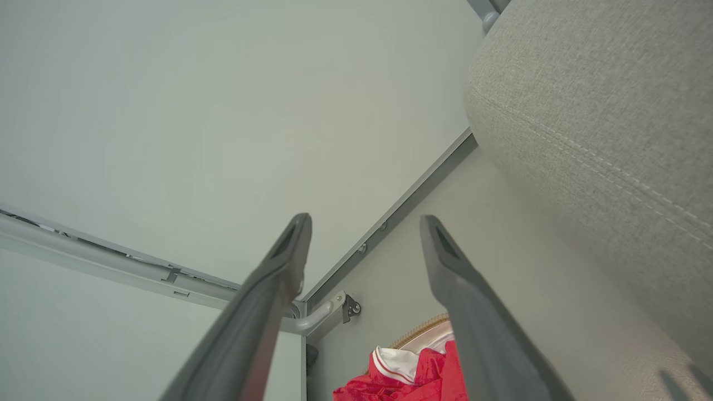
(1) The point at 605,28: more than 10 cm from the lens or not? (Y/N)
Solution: Y
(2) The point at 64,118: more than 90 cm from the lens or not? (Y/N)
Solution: N
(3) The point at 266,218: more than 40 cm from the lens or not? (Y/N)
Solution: Y
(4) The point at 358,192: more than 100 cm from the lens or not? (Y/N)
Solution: N
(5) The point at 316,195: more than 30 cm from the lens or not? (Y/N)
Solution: Y
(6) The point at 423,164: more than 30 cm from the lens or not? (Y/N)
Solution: Y
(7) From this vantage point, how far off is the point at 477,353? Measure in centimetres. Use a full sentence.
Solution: From the viewpoint of this photo, the point at 477,353 is 6.1 cm away.
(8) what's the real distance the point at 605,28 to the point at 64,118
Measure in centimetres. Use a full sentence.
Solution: Measured in 3D, the distance from the point at 605,28 to the point at 64,118 is 82.8 cm.
